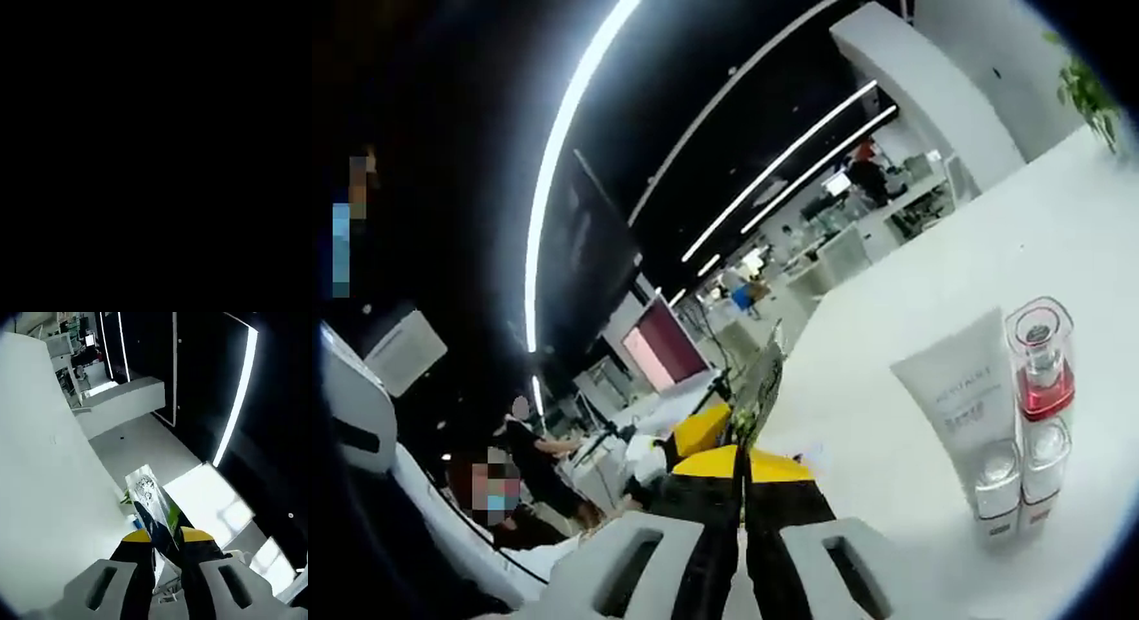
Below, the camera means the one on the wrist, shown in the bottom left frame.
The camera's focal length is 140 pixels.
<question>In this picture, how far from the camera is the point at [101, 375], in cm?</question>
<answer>Approximately 489.1 cm.</answer>
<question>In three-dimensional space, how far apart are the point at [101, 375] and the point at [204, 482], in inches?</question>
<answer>Looks like 241.0 in.</answer>
